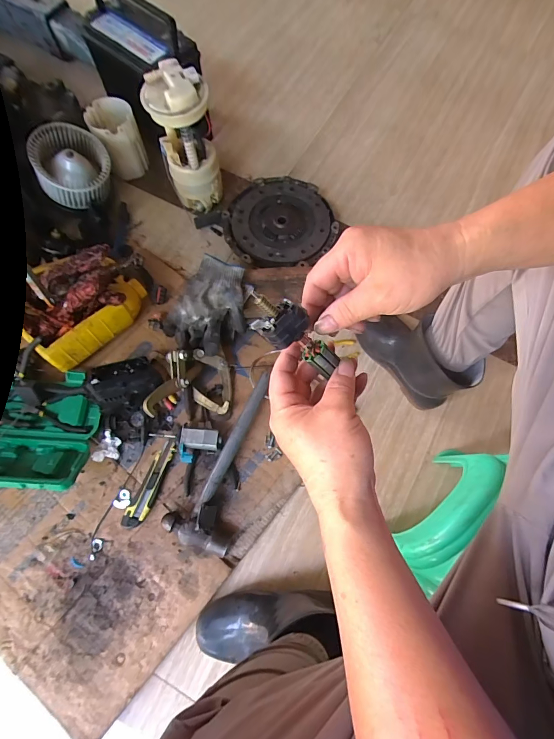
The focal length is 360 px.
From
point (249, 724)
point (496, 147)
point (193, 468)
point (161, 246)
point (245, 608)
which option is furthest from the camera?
point (496, 147)

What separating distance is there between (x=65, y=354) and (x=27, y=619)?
448mm

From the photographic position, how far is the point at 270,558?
0.618 metres

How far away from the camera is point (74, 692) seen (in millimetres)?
542

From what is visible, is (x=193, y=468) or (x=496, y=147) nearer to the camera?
(x=193, y=468)

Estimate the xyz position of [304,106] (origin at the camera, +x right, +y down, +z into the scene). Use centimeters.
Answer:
(7.2, -68.6, 99.5)

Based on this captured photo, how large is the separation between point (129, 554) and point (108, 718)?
22.9cm

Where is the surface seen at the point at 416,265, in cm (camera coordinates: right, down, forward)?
(10.1, -7.5, 26.6)

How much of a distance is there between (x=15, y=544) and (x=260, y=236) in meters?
0.752

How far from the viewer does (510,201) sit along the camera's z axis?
267mm

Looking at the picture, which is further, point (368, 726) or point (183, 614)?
point (183, 614)

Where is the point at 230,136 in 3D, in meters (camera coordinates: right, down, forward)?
(-0.118, -0.593, 0.971)

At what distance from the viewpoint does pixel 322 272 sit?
29.1 cm

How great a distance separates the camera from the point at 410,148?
96.2cm

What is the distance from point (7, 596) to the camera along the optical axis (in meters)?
0.589

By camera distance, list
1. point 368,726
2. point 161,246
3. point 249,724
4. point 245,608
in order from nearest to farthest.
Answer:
point 368,726
point 249,724
point 245,608
point 161,246

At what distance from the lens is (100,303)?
0.678 meters

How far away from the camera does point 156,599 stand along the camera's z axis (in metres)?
0.590

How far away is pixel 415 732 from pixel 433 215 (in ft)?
3.124

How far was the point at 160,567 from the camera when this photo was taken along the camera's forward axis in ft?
1.989

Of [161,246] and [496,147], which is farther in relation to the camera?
[496,147]

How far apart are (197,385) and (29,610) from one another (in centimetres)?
46.5

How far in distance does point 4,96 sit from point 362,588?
3.759ft
